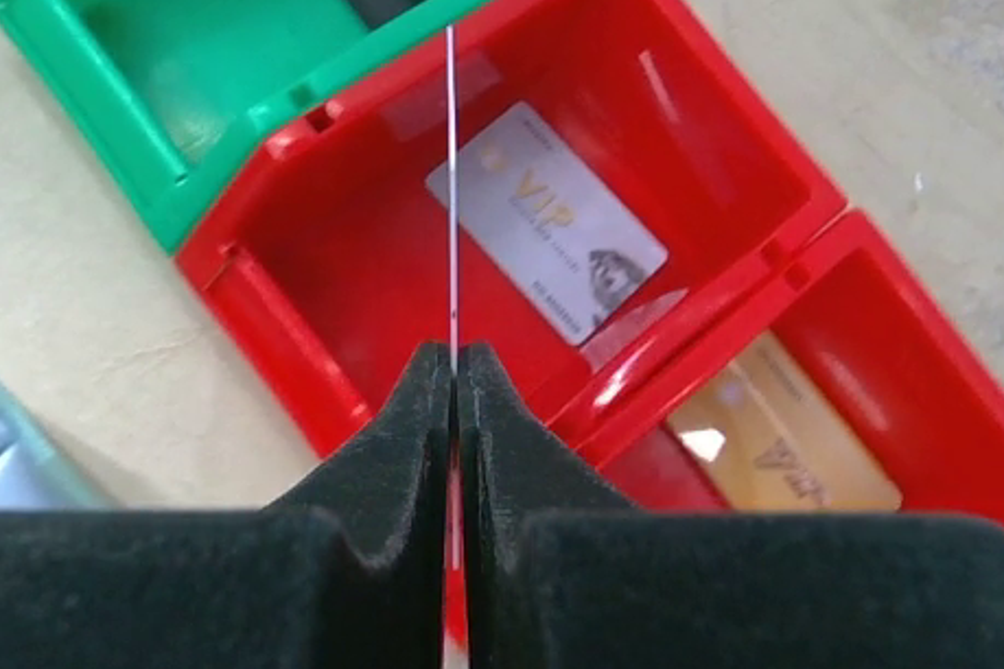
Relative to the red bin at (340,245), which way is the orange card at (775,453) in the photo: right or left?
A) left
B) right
B)
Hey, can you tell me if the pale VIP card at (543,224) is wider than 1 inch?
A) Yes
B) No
A)
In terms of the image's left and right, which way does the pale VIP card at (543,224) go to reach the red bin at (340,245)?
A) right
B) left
B)
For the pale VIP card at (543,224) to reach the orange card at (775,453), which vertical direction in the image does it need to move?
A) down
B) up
A)
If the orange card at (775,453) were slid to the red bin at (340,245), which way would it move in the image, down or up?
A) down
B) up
B)
